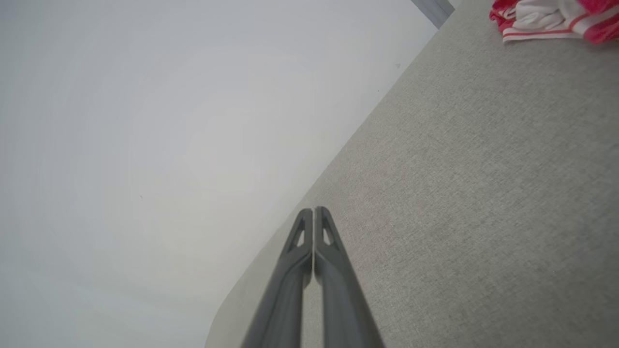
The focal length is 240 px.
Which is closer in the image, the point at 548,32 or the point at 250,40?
the point at 548,32

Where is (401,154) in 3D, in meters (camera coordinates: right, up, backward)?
(0.101, 0.041, -0.262)

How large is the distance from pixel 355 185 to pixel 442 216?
0.473ft

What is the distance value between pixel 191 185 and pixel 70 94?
30.4 centimetres

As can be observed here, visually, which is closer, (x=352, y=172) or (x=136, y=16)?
(x=352, y=172)

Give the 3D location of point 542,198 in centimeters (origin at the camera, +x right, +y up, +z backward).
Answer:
(13.8, -0.4, -13.6)

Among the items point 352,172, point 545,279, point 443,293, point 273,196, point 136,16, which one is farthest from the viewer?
point 273,196

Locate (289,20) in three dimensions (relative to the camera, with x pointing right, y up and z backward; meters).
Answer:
(-0.040, 0.355, -0.485)

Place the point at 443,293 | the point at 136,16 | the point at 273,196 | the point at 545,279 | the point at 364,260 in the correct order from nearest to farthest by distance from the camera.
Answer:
the point at 545,279, the point at 443,293, the point at 364,260, the point at 136,16, the point at 273,196

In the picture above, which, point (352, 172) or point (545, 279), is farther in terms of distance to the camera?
point (352, 172)

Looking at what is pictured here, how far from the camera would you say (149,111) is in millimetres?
538

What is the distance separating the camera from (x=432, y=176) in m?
0.210

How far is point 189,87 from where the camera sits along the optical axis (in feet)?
1.726

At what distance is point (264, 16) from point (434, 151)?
45.9cm

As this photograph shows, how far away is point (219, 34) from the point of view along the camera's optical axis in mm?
484

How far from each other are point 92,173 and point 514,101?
31.25 inches

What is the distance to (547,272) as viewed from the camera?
120 mm

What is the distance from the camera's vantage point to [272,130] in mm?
593

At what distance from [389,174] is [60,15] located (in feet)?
2.085

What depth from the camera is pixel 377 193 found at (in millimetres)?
265

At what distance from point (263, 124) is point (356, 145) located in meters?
0.291

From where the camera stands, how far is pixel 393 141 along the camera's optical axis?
0.957 ft

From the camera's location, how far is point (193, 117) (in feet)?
1.831
